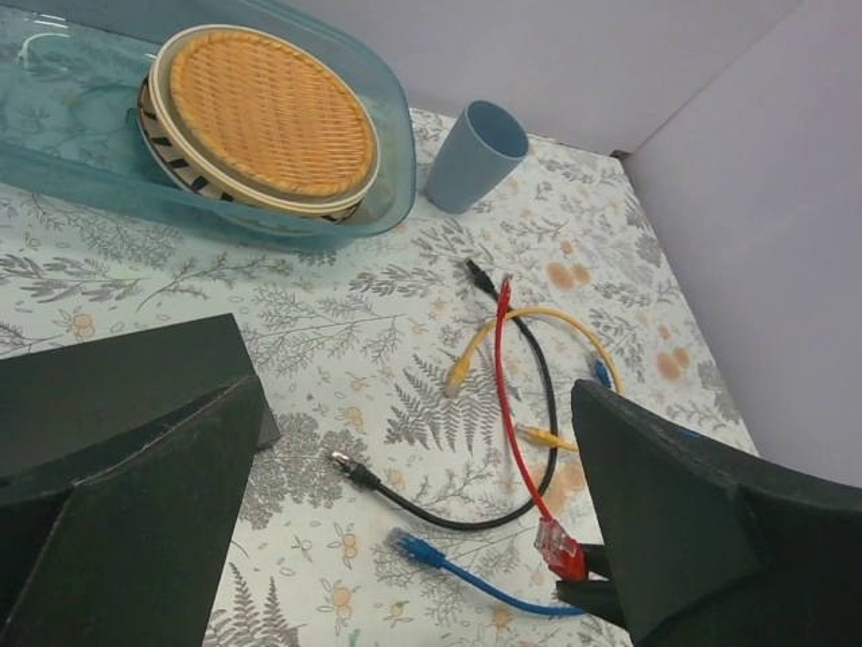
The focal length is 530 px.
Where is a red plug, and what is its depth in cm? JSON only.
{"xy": [560, 551], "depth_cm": 19.6}
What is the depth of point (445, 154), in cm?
53.7
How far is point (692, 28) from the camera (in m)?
0.669
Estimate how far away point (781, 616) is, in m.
0.066
